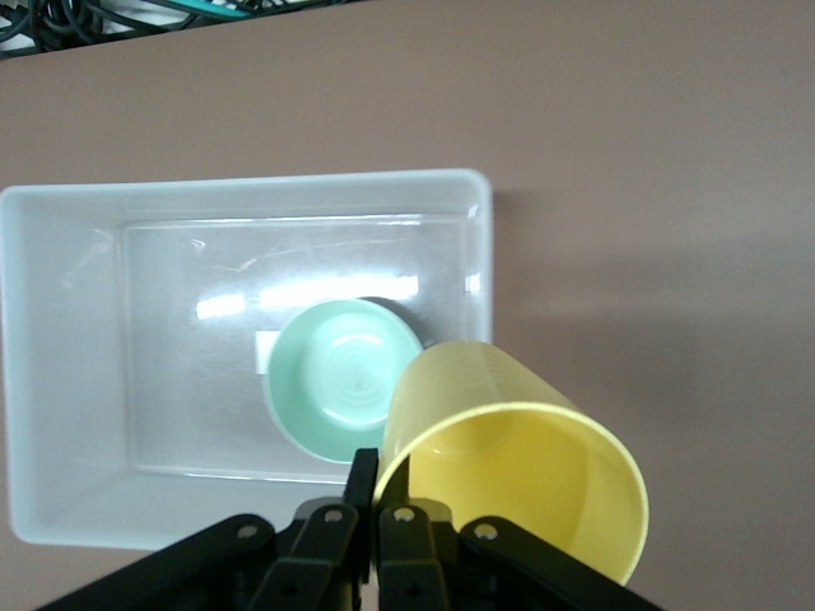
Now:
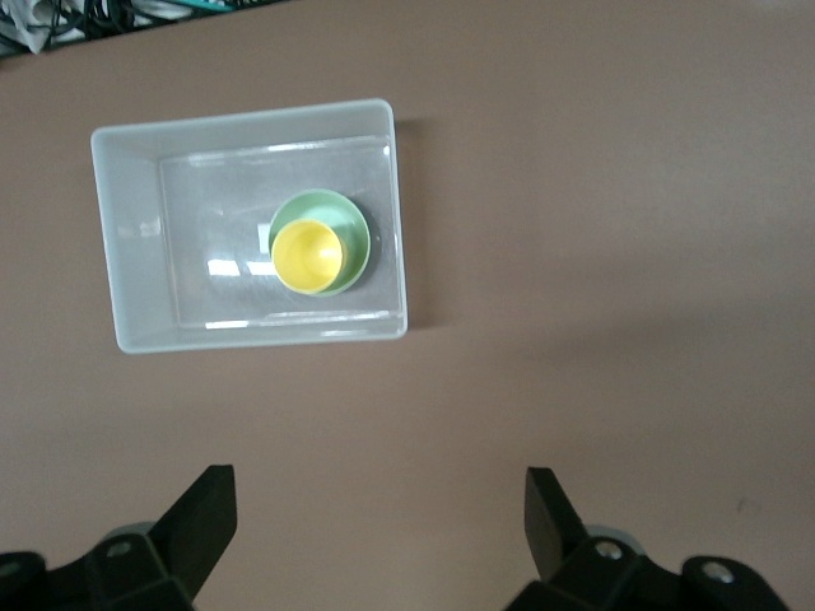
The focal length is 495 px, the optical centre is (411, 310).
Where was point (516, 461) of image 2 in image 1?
out of view
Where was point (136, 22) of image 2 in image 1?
[108, 29]
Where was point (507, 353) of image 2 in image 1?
hidden
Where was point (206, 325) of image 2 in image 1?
[179, 470]
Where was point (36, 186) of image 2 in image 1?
out of view
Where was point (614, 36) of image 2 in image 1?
out of view
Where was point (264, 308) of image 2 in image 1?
[259, 455]
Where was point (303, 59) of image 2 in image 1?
[346, 91]
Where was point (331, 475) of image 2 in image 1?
out of view
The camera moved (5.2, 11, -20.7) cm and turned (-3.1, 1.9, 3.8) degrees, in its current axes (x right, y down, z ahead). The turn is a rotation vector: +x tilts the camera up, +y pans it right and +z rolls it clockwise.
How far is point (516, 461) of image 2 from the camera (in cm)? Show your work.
Match in image 1: out of view, so can't triangulate
Depth by eye: about 61.7 cm
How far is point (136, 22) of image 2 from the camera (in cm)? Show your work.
Match in image 1: (108, 29)
Lens distortion: small
With the camera's turn undone = (108, 29) rotated by (3.1, -1.9, -3.8) degrees = (54, 8)
Disparity in x = 54 - 136 = -82 px
Pixels from centre = 54 - 411 = -357 px
Depth = (focal length * move right - pixels from centre * move ahead) / disparity = (495 * 5.2 - (-357) * (-20.7)) / (-82) = (2574 - 7389.9) / (-82) = -4815.9 / (-82) = 58.7 cm
